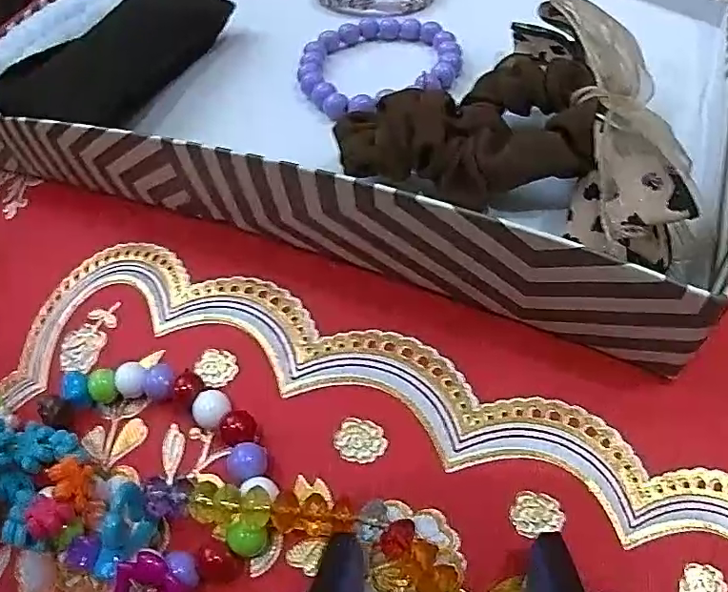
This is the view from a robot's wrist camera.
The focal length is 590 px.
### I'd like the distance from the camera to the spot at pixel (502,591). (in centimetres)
Approx. 11.3 cm.

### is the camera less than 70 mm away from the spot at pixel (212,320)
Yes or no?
No.

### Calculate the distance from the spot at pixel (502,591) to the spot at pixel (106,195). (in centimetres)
Approx. 18.6 cm.

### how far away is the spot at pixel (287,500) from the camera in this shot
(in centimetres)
Approx. 12.4 cm.

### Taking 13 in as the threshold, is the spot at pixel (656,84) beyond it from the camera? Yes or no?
No.

